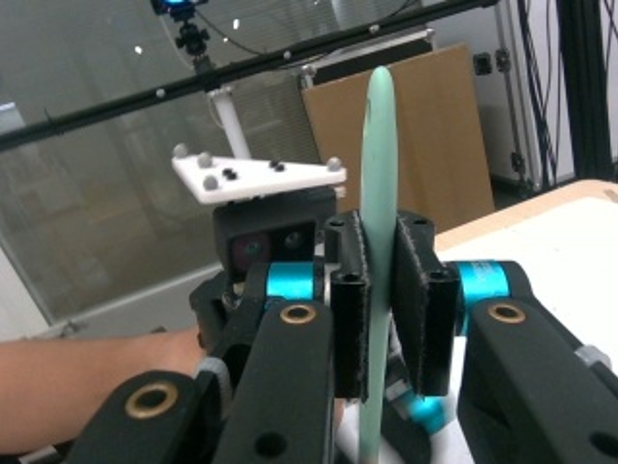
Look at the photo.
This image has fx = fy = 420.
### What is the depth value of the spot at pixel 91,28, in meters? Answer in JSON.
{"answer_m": 2.287}

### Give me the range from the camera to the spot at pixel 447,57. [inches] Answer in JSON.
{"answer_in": 72.8}

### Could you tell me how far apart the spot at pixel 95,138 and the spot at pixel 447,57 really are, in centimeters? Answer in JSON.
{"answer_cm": 191.1}

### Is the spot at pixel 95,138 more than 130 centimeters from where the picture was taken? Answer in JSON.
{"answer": true}

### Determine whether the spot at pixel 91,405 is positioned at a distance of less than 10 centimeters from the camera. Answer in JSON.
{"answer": false}

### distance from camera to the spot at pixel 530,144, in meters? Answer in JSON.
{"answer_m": 2.058}

